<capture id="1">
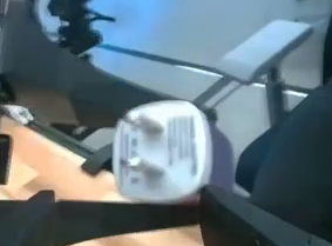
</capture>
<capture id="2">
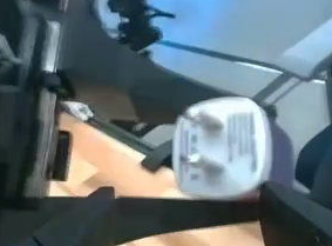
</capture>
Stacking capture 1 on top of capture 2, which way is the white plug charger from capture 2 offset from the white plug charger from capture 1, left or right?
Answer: right
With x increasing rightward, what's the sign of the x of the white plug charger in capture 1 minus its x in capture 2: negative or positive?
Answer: negative
